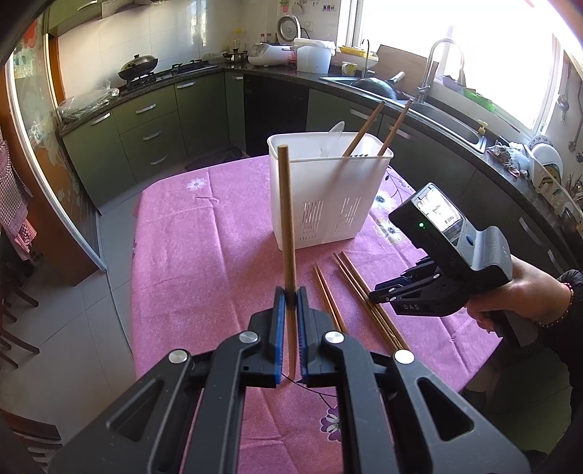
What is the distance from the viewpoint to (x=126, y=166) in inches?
50.26

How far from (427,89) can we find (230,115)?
144.8 cm

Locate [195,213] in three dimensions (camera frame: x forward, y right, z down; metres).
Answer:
(0.376, -0.168, -0.046)

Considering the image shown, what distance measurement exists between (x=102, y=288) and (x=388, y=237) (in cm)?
145.4

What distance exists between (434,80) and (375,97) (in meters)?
0.566

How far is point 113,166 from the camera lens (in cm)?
119.1

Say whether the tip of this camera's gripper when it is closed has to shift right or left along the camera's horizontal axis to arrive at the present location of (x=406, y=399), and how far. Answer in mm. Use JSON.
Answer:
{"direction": "right", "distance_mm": 34}

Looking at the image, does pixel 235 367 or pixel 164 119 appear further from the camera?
pixel 164 119

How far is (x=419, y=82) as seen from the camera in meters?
0.843

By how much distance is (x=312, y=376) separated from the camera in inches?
2.61

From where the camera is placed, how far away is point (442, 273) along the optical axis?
0.173m

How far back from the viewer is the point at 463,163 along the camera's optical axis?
555 mm

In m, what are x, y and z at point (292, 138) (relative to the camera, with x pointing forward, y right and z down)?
(0.251, 0.004, -0.121)

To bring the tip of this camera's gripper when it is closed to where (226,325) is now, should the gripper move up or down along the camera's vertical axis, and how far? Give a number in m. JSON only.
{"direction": "down", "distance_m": 0.073}

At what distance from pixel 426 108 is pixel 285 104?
759mm

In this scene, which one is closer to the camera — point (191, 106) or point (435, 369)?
point (435, 369)

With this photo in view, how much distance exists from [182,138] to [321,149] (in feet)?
5.351

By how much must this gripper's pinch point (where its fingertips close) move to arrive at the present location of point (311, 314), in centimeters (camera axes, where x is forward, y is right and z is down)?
(-3.4, 1.0, -0.1)

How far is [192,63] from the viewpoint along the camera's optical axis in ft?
4.268

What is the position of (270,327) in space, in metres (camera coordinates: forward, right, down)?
(0.088, -0.008, 0.037)

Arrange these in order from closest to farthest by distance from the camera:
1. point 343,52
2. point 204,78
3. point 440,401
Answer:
point 440,401 → point 343,52 → point 204,78

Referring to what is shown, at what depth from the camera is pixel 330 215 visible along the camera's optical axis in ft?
0.955

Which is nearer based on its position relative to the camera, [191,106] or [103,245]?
[103,245]

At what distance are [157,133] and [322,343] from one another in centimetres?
175.4

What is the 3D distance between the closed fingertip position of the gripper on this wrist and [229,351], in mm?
64

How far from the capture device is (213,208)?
1.265 ft

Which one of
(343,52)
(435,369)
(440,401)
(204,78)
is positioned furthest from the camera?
(204,78)
